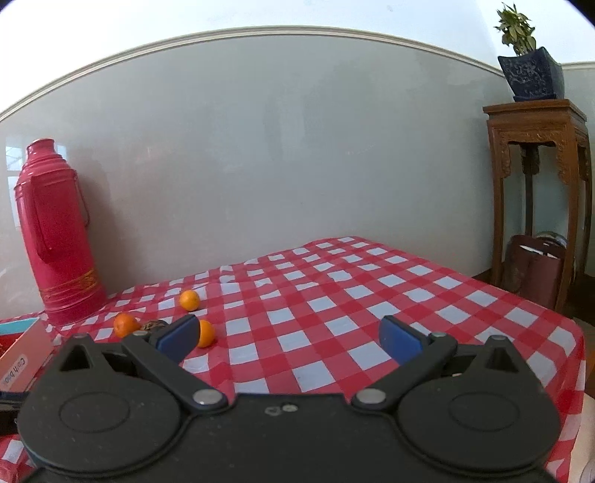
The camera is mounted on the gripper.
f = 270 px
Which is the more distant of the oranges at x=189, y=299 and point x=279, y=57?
Probably point x=279, y=57.
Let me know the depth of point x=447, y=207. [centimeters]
About 74.2 cm from the camera.
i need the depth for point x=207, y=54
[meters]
0.488 m from the camera.
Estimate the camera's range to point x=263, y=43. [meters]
Roughly 0.513 m.
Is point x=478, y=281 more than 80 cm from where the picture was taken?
No
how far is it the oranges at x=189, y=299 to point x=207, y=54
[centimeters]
Straight line: 53.1 cm.
